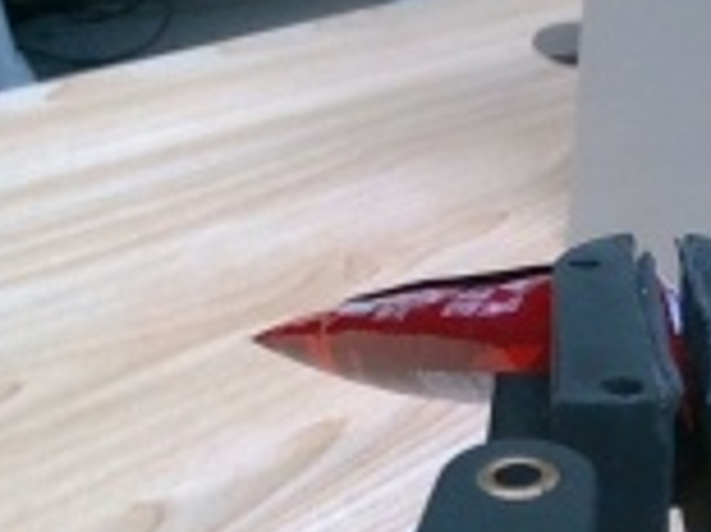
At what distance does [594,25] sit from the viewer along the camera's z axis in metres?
0.279

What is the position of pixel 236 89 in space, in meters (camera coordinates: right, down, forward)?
(-0.047, -0.073, 0.431)

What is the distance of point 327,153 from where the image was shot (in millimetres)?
390

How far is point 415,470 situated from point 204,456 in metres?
0.055

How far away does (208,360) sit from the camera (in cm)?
30.4

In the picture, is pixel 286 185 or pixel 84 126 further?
pixel 84 126

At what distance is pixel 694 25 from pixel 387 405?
133 mm

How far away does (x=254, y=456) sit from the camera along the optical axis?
0.897 ft

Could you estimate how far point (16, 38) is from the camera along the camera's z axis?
73.56 inches

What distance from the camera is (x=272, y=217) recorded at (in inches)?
14.14

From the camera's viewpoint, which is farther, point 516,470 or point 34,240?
point 34,240

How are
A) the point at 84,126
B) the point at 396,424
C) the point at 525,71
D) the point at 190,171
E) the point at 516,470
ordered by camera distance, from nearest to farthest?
the point at 516,470 < the point at 396,424 < the point at 190,171 < the point at 84,126 < the point at 525,71

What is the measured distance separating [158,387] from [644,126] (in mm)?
156

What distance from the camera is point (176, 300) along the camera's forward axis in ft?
1.070

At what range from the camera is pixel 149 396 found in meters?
0.294

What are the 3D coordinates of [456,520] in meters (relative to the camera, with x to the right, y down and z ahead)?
(0.007, 0.017, 0.067)

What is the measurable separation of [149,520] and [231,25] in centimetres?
172.3

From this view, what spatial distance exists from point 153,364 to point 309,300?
50 millimetres

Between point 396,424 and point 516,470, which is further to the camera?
point 396,424

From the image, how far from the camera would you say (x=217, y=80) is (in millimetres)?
439

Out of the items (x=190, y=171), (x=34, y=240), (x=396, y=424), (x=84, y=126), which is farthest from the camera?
(x=84, y=126)

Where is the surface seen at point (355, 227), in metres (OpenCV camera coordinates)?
(0.001, -0.014, 0.352)

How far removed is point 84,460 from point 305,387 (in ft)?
0.194
